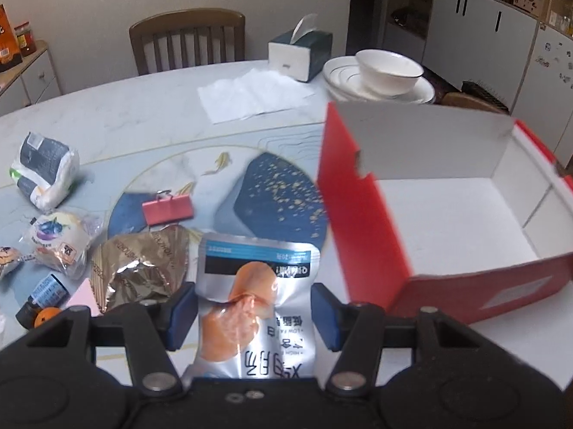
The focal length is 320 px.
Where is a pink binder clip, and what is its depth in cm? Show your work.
Pixel: (172, 208)
Endpoints: (142, 211), (191, 201)
Size in pixels = sqrt((191 - 142)^2 + (211 - 201)^2) = 50 px
Physical size: about 5.3 cm
Depth = focal length * physical size / size in pixels = 320 * 5.3 / 50 = 33.9 cm
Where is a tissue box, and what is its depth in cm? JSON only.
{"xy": [299, 60], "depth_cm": 55.0}
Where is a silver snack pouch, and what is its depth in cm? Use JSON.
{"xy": [252, 284], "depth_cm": 14.2}
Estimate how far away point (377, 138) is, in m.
0.34
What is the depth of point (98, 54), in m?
1.08
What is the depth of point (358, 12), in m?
2.57
